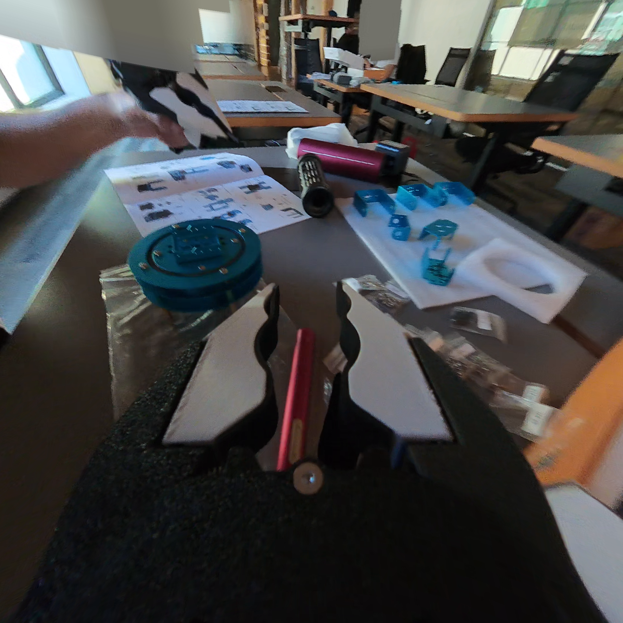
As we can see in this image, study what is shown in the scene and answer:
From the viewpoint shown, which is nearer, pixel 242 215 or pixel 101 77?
pixel 242 215

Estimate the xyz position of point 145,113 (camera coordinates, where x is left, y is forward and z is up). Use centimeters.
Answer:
(22.7, 35.8, 27.2)

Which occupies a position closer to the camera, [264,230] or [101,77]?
[264,230]

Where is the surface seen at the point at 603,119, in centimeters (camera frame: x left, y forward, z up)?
(-316.7, 283.9, 208.1)

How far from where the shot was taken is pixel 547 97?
1.860m

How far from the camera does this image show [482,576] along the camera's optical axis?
0.040 metres

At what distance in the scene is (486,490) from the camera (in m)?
0.053

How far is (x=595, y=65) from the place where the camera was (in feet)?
5.372

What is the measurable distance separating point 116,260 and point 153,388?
0.368 m

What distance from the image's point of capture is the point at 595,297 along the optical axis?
0.349m

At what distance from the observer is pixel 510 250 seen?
1.250 ft

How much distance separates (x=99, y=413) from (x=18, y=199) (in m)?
2.969

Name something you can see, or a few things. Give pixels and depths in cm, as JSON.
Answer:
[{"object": "red screwdriver handle", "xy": [298, 387], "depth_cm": 22.1}, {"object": "grey table", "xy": [320, 256], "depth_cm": 38.6}]

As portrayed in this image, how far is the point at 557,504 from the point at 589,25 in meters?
5.086

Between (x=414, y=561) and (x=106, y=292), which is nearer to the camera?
(x=414, y=561)

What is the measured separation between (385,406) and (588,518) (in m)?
0.132

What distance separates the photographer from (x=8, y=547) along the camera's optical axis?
0.157 m

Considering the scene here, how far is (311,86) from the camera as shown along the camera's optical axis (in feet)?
11.835
